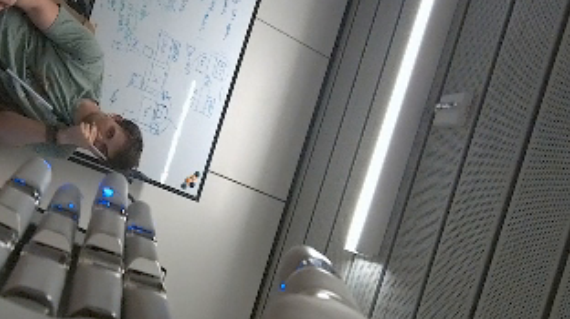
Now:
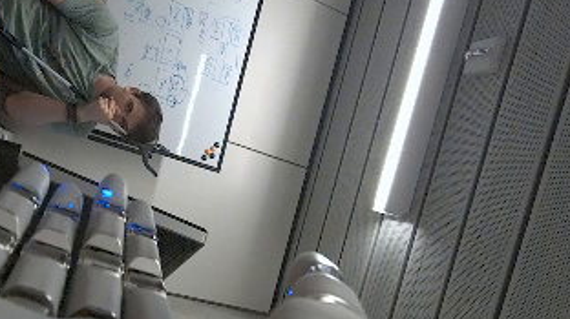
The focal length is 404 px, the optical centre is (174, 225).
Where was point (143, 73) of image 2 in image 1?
[127, 101]
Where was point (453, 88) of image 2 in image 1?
[424, 138]
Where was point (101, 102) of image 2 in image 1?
[82, 127]
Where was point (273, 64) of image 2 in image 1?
[256, 100]
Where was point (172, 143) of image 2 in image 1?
[153, 170]
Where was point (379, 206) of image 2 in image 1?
[351, 246]
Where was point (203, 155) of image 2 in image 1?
[183, 184]
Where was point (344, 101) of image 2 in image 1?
[323, 140]
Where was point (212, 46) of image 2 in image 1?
[197, 79]
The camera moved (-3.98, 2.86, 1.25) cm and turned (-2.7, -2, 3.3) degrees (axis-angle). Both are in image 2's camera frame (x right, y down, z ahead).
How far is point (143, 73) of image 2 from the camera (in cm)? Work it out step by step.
Same point in image 1: (127, 101)
Lens distortion: small, but non-square pixels can throw off triangulation
Estimated depth: about 187.7 cm
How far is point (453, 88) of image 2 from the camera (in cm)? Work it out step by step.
Same point in image 1: (424, 138)
Lens distortion: small, but non-square pixels can throw off triangulation
Estimated depth: about 160.5 cm
